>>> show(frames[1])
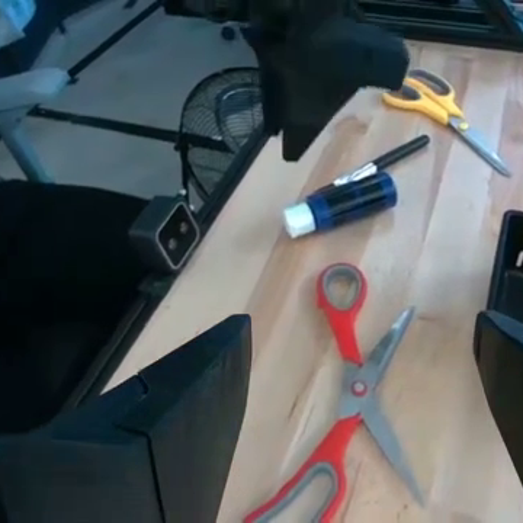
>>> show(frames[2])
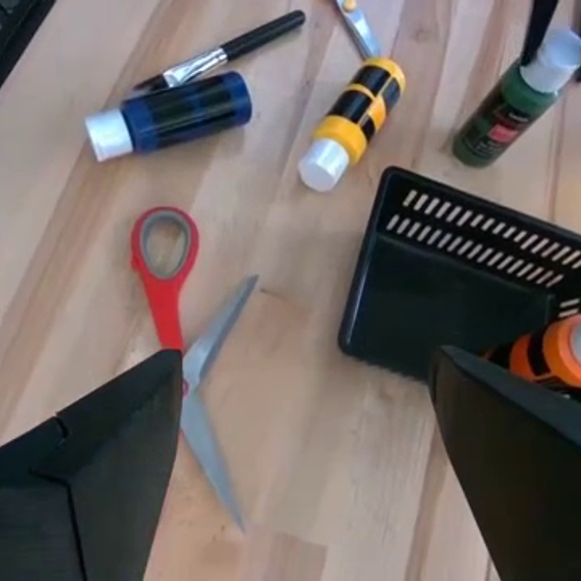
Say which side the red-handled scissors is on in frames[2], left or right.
left

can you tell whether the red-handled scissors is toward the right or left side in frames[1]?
right

